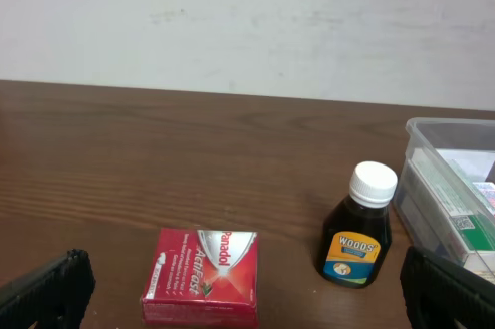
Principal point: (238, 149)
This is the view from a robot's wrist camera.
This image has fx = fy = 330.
Give me the signed offset of the bottle from the camera along each of the axes x right, y down, z forward, in millimetres. -> (88, 63, 246)
